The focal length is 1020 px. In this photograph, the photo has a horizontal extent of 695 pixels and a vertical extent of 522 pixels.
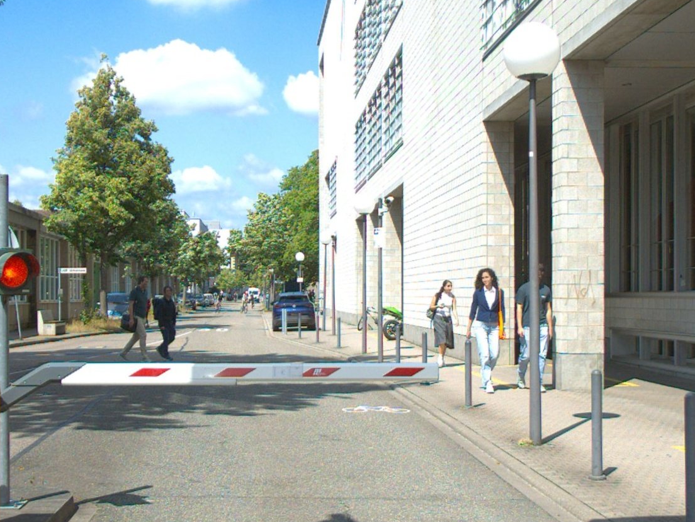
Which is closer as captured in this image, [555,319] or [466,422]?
[466,422]

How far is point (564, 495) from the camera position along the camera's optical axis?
7.79m

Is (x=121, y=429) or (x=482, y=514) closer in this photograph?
(x=482, y=514)

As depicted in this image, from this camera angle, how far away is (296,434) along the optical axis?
10772mm

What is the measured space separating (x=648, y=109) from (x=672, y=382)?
5.61 meters

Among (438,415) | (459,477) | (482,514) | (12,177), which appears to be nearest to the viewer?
(12,177)

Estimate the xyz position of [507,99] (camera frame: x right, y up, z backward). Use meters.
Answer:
(2.94, 2.83, -19.04)

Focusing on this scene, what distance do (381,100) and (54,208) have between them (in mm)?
13496

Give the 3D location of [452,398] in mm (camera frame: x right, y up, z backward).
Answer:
(1485, -1846, -14414)

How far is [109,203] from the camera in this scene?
4106 centimetres

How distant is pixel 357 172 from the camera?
47789 millimetres

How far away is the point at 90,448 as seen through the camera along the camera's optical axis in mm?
9396

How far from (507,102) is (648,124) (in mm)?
2719

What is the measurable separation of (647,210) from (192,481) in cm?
1351

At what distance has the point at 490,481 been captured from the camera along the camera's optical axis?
8.41 metres

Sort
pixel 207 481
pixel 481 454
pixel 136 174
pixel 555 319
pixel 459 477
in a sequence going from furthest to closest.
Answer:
pixel 136 174 > pixel 555 319 > pixel 481 454 > pixel 459 477 > pixel 207 481

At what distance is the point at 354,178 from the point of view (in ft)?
157

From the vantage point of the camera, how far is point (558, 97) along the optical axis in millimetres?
15831

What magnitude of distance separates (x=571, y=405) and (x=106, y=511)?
791 cm

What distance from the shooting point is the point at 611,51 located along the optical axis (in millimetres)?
15127

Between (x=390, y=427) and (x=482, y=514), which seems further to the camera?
(x=390, y=427)

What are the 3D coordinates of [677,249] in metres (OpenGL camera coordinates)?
(6.15, 0.19, -19.38)

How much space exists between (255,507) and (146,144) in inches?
1632
